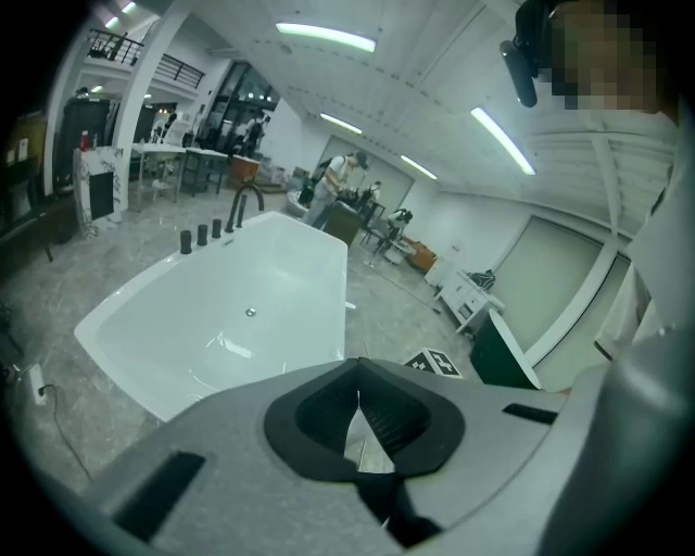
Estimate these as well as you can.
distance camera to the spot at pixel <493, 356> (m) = 1.52
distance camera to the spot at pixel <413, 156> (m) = 4.01
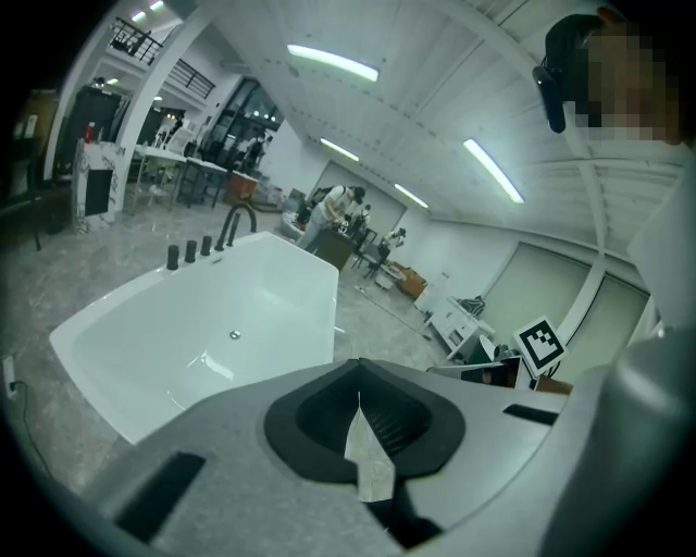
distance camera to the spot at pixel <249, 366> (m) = 0.76
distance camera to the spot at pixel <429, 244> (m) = 5.20
